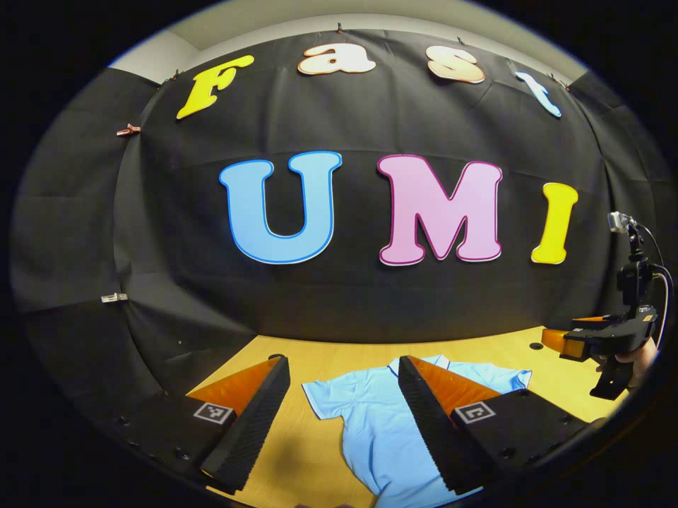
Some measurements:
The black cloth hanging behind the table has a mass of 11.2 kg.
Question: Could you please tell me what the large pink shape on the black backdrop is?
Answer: The letter M

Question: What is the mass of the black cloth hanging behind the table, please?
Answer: 11.2 kg

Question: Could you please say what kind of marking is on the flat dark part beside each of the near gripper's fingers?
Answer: Each has a small square black-and-white marker on it.

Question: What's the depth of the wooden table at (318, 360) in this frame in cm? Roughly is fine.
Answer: 59 cm

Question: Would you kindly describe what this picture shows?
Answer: A fisheye view past a gripper's black and orange fingers shows a light blue garment on a wooden table, with colourful letters on a black backdrop and another gripper at the right.

